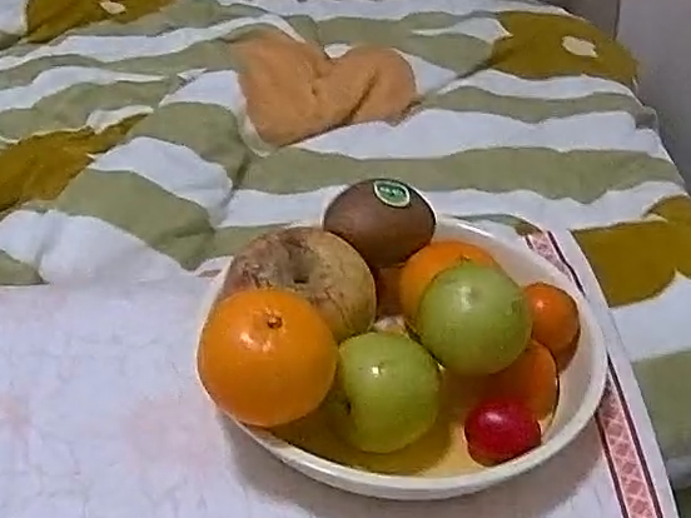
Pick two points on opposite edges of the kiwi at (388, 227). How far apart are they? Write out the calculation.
Real span: about 4.9 cm
Opposite edges: (345, 187), (416, 253)
Span in pixels = sqrt((416 - 345)^2 + (253 - 187)^2) = 97 px
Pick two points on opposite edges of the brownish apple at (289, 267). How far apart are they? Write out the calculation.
Real span: about 6.7 cm
Opposite edges: (241, 251), (376, 297)
Span in pixels = sqrt((376 - 241)^2 + (297 - 251)^2) = 143 px
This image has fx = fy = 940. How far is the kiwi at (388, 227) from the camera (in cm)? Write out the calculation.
Depth = focal length * real span / span in pixels = 940 * 4.9 / 97 = 47.5 cm
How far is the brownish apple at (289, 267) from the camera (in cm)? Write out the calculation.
Depth = focal length * real span / span in pixels = 940 * 6.7 / 143 = 44.0 cm
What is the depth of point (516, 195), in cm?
90.6
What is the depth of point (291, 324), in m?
0.381
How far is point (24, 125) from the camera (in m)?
1.043
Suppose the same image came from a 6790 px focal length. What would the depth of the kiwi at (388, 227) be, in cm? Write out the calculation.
Depth = focal length * real span / span in pixels = 6790 * 4.9 / 97 = 343.0 cm
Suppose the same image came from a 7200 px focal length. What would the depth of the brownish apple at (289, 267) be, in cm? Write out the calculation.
Depth = focal length * real span / span in pixels = 7200 * 6.7 / 143 = 337.3 cm
